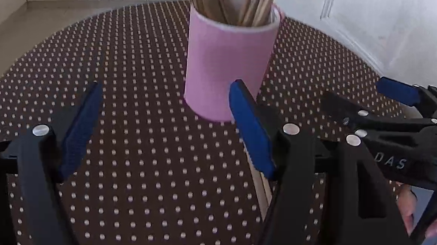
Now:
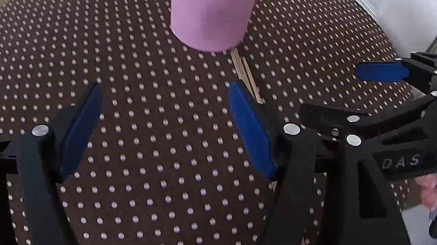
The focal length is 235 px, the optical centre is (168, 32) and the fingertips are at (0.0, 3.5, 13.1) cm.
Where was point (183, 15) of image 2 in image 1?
[196, 89]
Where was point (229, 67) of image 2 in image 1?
[236, 136]
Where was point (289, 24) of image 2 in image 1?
[297, 93]
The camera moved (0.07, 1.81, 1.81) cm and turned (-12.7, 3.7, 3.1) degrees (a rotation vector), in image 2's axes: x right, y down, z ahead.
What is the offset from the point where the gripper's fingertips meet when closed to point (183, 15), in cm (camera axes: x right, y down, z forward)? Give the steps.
In image 1: (196, 89)
Lens distortion: small
Without the rotation = (196, 89) rotated by (12.7, -3.7, -3.1) degrees = (182, 35)
Parallax in y = 35 - 15 = 20 px
Pixels from centre = 35 - 32 = 3 px
Depth = (focal length * move down - pixels from centre * move ahead) / parallax = (235 * 1.81 - 3 * 1.81) / 20 = (425.35 - 5.43) / 20 = 419.92 / 20 = 21.0 cm
Right of the camera = (x - centre x) * depth / focal length = (183 - 168) * 21.0 / 235 = 1.3 cm
Down from the camera = (y - centre y) * depth / focal length = (15 - 32) * 21.0 / 235 = -1.5 cm
Offset = (right, down, depth) - fingertips = (1.3, -1.5, 21.0) - (0.0, 3.5, 13.1) = (1.3, -5.0, 7.9) cm
Would closing now pinch that exact spot? no
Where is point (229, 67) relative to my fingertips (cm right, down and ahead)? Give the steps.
In image 1: (236, 136)
Lens distortion: too large to triangulate
Depth by eye ≈ 21.1 cm
Right of the camera ≈ 5.6 cm
Down from the camera ≈ 3.3 cm
Offset = (right, down, depth) - fingertips = (5.6, 3.3, 21.1) - (0.0, 3.5, 13.1) = (5.6, -0.2, 8.0) cm
Would closing now pinch that exact spot? no
